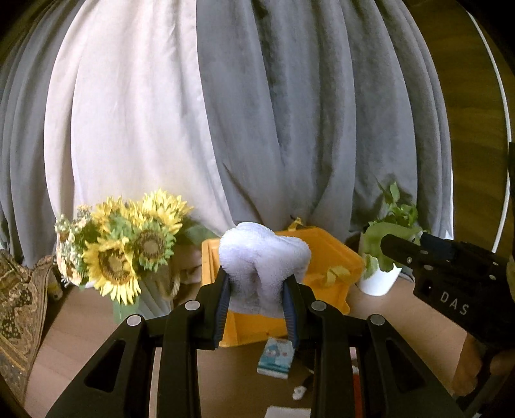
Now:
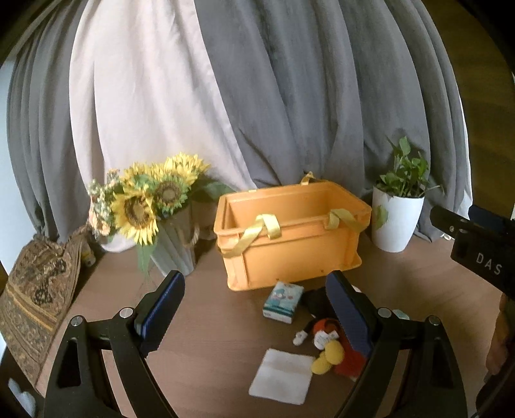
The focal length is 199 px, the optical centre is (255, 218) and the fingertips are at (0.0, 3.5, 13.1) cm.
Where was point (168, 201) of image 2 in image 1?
[151, 256]
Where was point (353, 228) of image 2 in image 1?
[346, 282]
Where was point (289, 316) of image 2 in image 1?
[286, 373]
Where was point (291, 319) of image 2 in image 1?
[287, 375]
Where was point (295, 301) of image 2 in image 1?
[290, 358]
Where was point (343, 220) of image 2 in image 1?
[339, 276]
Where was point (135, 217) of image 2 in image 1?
[111, 270]
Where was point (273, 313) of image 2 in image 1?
[269, 371]
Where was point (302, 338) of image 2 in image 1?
[301, 393]
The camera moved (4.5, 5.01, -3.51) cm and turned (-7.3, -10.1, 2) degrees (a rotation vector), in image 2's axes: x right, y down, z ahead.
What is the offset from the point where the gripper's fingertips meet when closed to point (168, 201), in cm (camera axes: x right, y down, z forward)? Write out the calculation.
Match in image 1: (151, 256)
Lens distortion: too large to triangulate
Depth: about 30.0 cm
Right of the camera: about -14.0 cm
Down from the camera: about -2.7 cm
From the fingertips = (right, down, depth) - fingertips = (-14.0, -2.7, 30.0) - (0.0, 3.5, 13.1) = (-14.0, -6.2, 16.9) cm
If I closed now, would that point be between the fingertips? no
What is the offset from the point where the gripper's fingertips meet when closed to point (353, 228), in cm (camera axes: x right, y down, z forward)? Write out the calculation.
Match in image 1: (346, 282)
Lens distortion: too large to triangulate
Depth: about 32.7 cm
Right of the camera: about 17.7 cm
Down from the camera: about 1.9 cm
From the fingertips = (right, down, depth) - fingertips = (17.7, 1.9, 32.7) - (0.0, 3.5, 13.1) = (17.7, -1.6, 19.6) cm
If I closed now, would that point be between the fingertips? no
